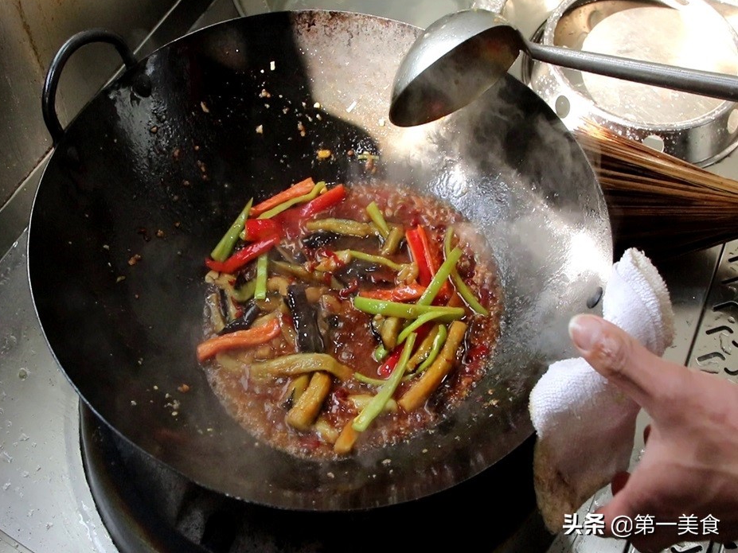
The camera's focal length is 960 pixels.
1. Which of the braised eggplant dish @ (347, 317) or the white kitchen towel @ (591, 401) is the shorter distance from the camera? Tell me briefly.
The nearer one is the white kitchen towel.
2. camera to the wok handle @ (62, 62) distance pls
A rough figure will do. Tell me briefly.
Estimated at 63 centimeters.
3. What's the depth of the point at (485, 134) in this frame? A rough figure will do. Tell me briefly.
Estimated at 74 centimeters.
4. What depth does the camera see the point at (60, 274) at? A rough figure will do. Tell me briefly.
Depth: 65 centimeters.
